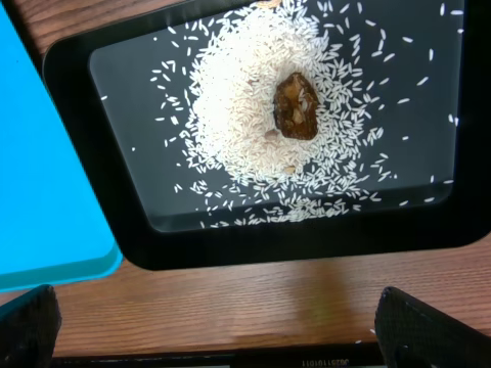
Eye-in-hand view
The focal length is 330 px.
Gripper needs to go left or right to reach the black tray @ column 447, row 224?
right

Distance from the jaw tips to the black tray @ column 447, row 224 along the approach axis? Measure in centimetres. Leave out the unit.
13.6

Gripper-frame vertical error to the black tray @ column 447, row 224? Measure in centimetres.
down 5.7

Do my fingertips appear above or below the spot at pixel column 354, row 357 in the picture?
above

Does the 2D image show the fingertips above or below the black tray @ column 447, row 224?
below

